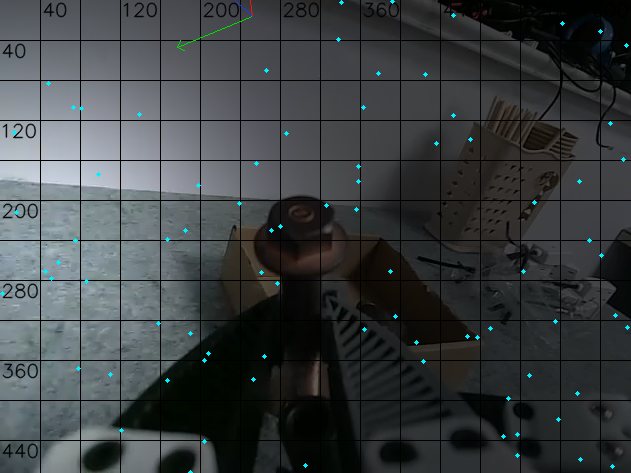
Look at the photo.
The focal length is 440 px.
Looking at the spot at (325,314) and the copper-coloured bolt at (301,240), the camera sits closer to the copper-coloured bolt at (301,240).
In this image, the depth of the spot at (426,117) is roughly 0.602m.
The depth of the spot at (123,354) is 0.273m.
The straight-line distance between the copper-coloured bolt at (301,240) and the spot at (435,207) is 0.558m.
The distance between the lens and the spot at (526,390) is 0.369m.
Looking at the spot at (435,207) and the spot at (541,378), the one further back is the spot at (435,207).
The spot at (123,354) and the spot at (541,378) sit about 0.343m from each other.
